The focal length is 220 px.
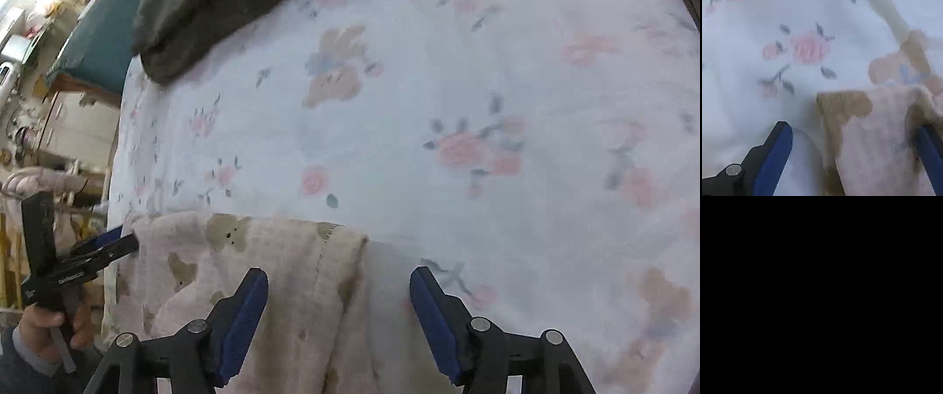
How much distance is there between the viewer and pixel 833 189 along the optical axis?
11.4cm

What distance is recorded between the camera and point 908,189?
0.11 metres

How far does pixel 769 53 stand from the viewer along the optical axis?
12.7 cm

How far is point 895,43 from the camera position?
136 millimetres

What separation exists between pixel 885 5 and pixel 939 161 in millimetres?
111

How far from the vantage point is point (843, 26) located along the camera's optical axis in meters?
0.14

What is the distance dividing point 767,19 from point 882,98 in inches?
3.38

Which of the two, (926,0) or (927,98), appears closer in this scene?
(927,98)

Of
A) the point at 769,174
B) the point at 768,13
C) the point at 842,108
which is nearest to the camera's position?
the point at 769,174

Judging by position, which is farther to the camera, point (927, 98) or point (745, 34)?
point (745, 34)

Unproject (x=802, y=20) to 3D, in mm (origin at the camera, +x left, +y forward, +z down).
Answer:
(13, 133, -49)

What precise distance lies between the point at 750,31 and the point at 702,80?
1.71 inches

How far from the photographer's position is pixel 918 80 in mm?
132

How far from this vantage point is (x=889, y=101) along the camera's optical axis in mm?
109

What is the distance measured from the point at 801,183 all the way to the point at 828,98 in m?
0.05

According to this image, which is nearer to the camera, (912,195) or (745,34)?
(912,195)

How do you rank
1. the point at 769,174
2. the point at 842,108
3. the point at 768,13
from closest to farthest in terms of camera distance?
the point at 769,174 → the point at 842,108 → the point at 768,13

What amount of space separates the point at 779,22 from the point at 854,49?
51 millimetres

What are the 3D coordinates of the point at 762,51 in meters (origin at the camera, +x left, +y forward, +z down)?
(0.037, 0.127, -0.027)

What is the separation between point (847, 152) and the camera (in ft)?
0.35

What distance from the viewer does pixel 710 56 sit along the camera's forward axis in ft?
0.40

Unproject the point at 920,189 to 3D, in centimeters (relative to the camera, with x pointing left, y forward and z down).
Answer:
(-5.3, 10.9, 5.4)

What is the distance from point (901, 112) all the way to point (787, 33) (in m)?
0.08
